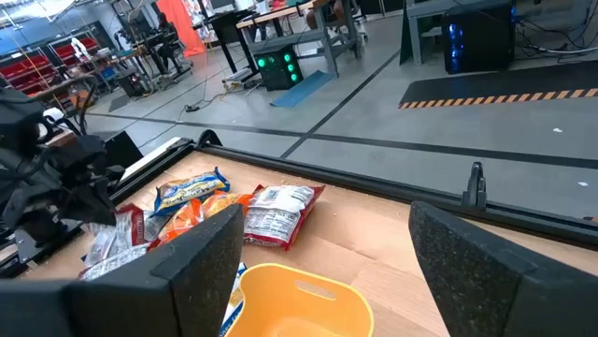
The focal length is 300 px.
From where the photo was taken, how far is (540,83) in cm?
202.8

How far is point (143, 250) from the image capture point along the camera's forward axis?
405 mm

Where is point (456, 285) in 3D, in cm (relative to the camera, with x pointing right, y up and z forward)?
(4.1, -3.1, 7.9)

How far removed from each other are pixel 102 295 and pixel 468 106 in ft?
8.015

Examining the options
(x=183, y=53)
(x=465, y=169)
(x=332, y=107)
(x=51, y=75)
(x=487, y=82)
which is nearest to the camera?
(x=465, y=169)

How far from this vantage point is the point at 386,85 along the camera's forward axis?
2856 mm

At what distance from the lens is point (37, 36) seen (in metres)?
4.223

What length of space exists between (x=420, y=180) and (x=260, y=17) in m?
2.615

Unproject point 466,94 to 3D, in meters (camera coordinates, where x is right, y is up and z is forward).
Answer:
(1.254, 0.543, 2.246)

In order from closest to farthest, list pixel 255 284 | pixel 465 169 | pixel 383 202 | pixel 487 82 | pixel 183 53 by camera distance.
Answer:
pixel 255 284
pixel 383 202
pixel 465 169
pixel 487 82
pixel 183 53

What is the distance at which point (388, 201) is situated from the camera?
431 mm

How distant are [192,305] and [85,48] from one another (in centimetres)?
576.2

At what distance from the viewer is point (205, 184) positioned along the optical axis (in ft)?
1.870

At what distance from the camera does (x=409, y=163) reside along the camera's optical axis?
183.7 cm

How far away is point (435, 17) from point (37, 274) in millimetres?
3238

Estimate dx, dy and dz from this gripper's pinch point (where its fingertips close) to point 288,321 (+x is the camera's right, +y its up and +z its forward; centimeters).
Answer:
(-2.0, -13.9, 20.2)

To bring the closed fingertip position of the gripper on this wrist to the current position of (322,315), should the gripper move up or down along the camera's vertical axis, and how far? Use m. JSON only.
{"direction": "down", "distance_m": 0.117}

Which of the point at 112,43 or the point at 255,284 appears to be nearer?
the point at 255,284

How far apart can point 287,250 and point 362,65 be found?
11.182 feet

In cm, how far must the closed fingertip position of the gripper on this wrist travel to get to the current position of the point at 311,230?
33.4

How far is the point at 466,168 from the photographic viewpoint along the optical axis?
1.644 m

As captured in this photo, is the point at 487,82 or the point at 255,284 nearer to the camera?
the point at 255,284

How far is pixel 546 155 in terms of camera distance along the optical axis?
1.522 meters

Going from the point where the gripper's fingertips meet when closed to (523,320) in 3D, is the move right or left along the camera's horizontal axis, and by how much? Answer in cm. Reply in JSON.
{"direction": "right", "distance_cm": 3.3}

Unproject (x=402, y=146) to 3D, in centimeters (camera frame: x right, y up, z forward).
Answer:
(68.9, 13.8, 200.7)

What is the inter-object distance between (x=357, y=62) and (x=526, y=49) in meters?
1.678
